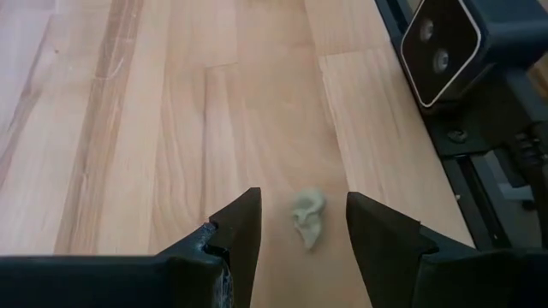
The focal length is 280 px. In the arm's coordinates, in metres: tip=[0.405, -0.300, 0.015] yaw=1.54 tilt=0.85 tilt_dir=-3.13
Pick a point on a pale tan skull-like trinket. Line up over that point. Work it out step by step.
Pale tan skull-like trinket: pixel (309, 216)
Going straight down, the gripper lands at: (301, 215)
Offset right in the image: about 0.003 m
Offset up in the image: about -0.001 m
Image right, in the arm's axes = (cos(yaw), sin(yaw)) = (cos(1.54), sin(1.54)) = (0.031, 1.000)
Image up, in the arm's axes = (-sin(yaw), cos(yaw)) = (-1.000, 0.031)
Move = offset right * image right + offset up * image up = 0.003 * (0.031, 1.000) + (-0.001) * (-1.000, 0.031) = (0.001, 0.003) m
New position = tip + move = (0.405, -0.300) + (0.001, 0.003) = (0.406, -0.297) m
Length of the move = sqrt(0.001^2 + 0.003^2) = 0.003 m
Lined up before the move (within 0.02 m)? 0.003 < 0.02, so yes
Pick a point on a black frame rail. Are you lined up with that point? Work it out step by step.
Black frame rail: pixel (488, 171)
Going straight down, the gripper lands at: (301, 215)
Offset right in the image: about 0.083 m
Offset up in the image: about 0.016 m
Image right, in the arm's axes = (cos(yaw), sin(yaw)) = (cos(1.54), sin(1.54)) = (0.031, 1.000)
Image up, in the arm's axes = (-sin(yaw), cos(yaw)) = (-1.000, 0.031)
Move = offset right * image right + offset up * image up = 0.083 * (0.031, 1.000) + 0.016 * (-1.000, 0.031) = (-0.013, 0.083) m
New position = tip + move = (0.405, -0.300) + (-0.013, 0.083) = (0.392, -0.217) m
Length of the move = sqrt((-0.013)^2 + 0.083^2) = 0.084 m
Lined up (within 0.02 m)? 0.084 >= 0.02, so no
